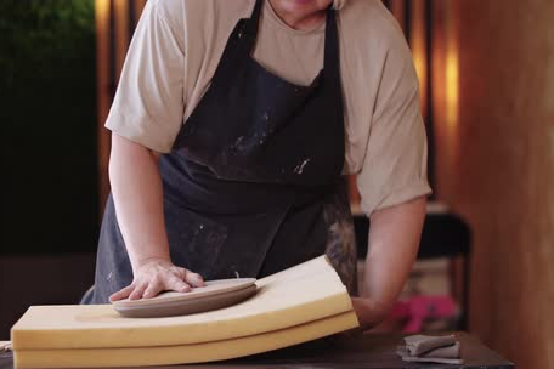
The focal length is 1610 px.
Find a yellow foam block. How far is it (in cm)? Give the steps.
Position in the image: (205, 327)
Opposite edges: (11, 339), (346, 295)
Span in the image = √((346 − 11)² + (339 − 295)²) = 338 px
Physical span ≈ 51.6 cm
Depth = focal length × physical span ÷ span in the image = 1610 × 51.6 ÷ 338 = 245.8 cm
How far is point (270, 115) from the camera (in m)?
3.269
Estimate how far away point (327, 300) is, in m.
2.458
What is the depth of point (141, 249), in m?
3.051
